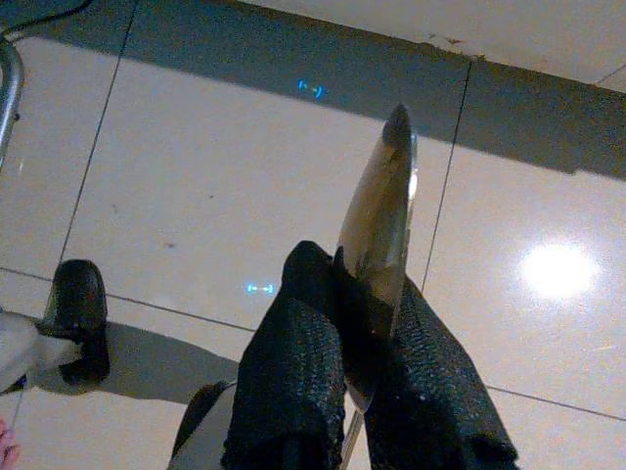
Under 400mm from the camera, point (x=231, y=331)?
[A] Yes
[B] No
B

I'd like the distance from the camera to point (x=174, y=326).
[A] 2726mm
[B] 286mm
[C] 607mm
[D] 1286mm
C

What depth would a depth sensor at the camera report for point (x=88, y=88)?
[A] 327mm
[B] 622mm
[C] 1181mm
B

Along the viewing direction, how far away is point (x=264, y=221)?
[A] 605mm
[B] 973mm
A

